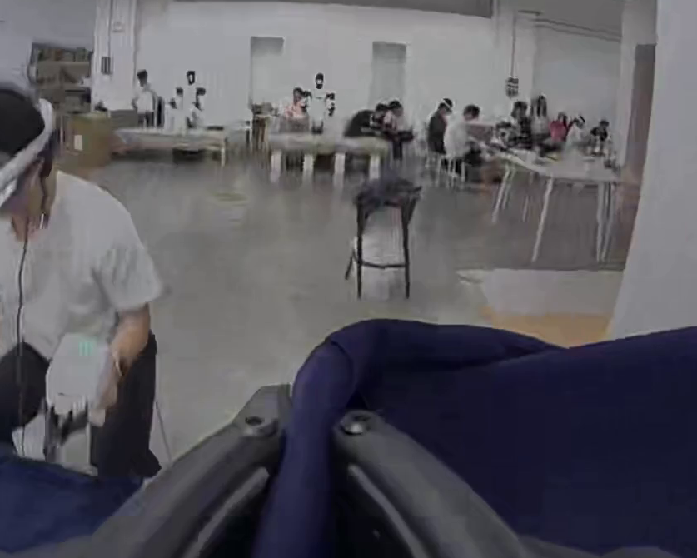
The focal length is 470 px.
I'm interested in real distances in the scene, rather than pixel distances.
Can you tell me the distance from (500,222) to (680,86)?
165.97 inches

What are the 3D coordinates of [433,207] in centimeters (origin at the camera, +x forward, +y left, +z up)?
(558.8, -102.5, 83.4)

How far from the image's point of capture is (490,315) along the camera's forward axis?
2916mm

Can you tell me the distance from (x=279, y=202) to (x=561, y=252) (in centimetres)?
310.3

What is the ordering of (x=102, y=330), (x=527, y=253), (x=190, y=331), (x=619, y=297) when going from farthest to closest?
(x=527, y=253) > (x=190, y=331) > (x=619, y=297) > (x=102, y=330)

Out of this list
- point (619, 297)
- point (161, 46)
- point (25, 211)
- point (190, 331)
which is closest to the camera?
point (25, 211)

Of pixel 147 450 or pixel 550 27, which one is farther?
pixel 550 27

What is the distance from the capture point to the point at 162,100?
7206 mm

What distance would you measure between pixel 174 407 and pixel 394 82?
6.878 metres

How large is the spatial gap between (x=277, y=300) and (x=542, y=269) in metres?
2.161

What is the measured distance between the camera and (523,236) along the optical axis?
4694 millimetres

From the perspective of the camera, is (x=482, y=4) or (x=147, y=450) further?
(x=482, y=4)

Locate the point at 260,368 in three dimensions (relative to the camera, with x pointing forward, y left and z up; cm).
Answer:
(230.7, 42.8, -45.0)

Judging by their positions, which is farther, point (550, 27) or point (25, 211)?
point (550, 27)

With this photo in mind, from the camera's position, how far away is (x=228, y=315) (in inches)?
108.92

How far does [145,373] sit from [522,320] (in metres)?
2.339

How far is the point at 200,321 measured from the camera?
2678 mm

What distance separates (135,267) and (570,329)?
2.587 metres

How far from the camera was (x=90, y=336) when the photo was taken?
1.015 meters

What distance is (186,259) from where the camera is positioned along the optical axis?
351.3 cm

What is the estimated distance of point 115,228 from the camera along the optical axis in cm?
95.3

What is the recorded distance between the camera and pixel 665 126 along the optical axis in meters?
1.070

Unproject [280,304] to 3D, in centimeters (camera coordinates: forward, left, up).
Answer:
(298.3, 42.8, -16.5)
